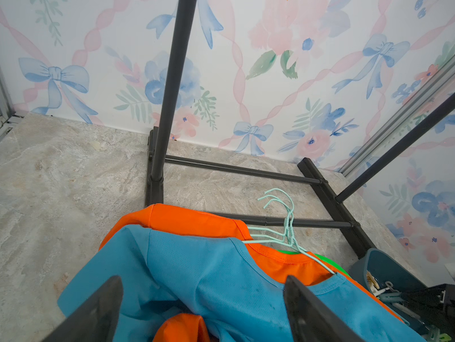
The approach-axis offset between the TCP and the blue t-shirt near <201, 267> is 8.6cm.
